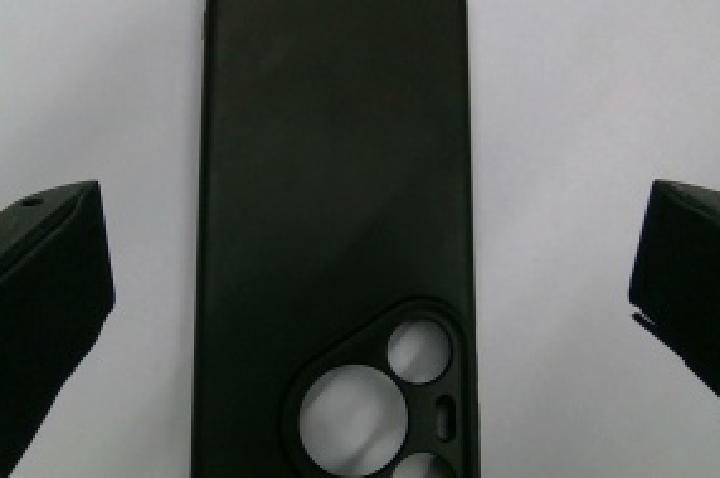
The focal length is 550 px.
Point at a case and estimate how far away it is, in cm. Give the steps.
Position in the image: (333, 212)
Edge pixels: (200, 228), (472, 228)
Span in pixels = 472 - 200 = 272 px
True span ≈ 7.7 cm
Distance from the camera = focal length × true span / span in pixels = 550 × 7.7 / 272 = 15.6 cm
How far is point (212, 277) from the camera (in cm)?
14.8
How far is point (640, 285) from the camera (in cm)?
8.8
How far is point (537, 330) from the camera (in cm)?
16.5
